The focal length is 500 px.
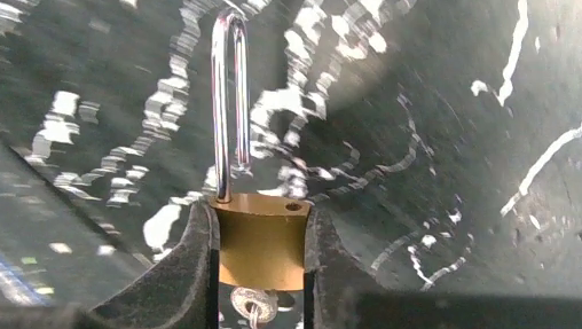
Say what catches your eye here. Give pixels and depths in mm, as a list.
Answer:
- small brass padlock [260, 244]: 139 mm

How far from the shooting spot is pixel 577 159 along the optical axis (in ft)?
0.508

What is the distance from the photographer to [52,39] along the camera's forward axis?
0.681 feet

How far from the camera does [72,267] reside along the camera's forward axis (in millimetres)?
253

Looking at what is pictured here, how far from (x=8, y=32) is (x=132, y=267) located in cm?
11.8

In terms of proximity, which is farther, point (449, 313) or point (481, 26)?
point (481, 26)

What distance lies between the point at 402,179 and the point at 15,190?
190 mm

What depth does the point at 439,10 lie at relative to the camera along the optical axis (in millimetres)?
154

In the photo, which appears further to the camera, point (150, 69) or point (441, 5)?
point (150, 69)

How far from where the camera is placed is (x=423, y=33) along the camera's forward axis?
158mm

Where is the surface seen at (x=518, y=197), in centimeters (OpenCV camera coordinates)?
(7.6, 1.1, 16.5)

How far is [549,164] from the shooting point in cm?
15.8

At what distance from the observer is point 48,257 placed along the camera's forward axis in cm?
25.7

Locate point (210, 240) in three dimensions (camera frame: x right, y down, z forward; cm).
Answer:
(-1.9, 1.8, 11.6)

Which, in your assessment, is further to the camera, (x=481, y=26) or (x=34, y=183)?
(x=34, y=183)

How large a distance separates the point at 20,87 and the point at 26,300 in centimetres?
12.2

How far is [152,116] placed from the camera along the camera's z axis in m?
0.204

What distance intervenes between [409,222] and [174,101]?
0.335 ft
